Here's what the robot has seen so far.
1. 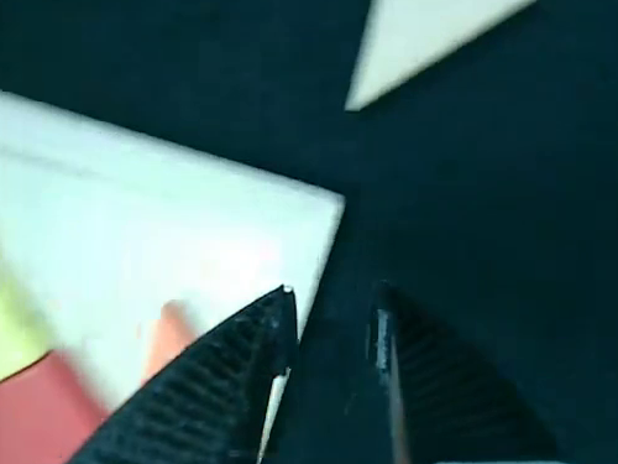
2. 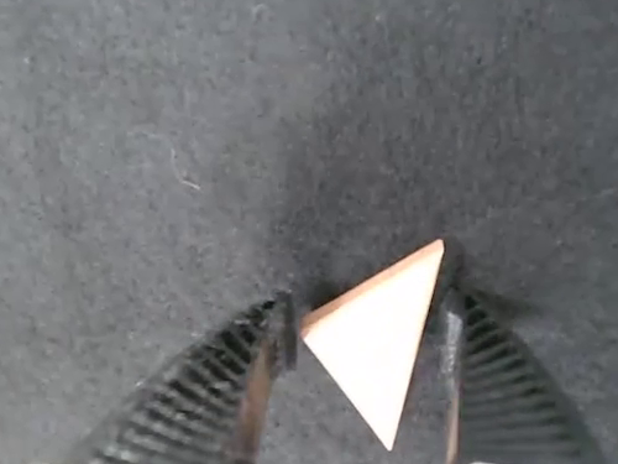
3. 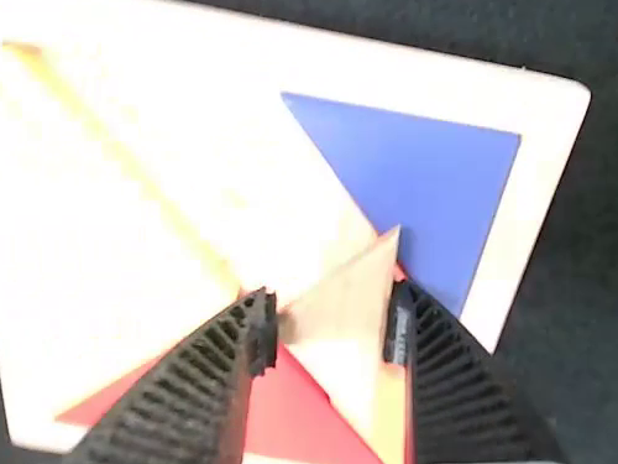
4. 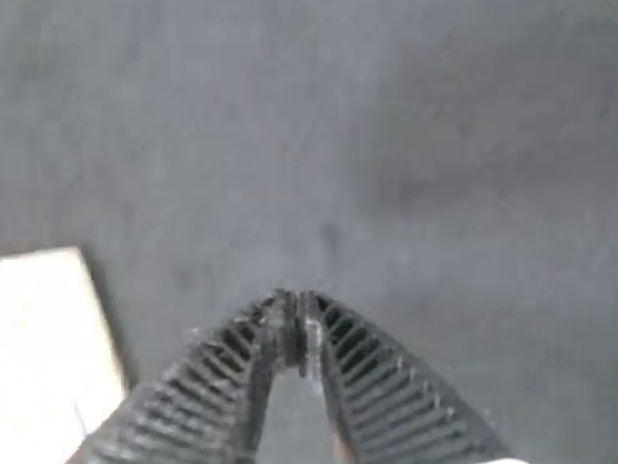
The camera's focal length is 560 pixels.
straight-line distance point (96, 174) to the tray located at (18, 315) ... 2.0 inches
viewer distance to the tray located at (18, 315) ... 6.6 inches
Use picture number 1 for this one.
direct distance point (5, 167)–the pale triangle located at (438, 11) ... 4.4 inches
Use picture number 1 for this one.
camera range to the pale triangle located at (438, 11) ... 5.1 inches
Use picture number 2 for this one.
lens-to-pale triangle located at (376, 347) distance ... 4.7 inches
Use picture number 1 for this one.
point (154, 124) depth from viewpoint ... 5.5 inches
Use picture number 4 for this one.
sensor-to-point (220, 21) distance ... 5.6 inches
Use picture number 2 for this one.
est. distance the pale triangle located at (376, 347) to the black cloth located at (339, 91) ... 2.1 inches
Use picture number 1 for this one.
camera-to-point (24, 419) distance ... 6.1 inches
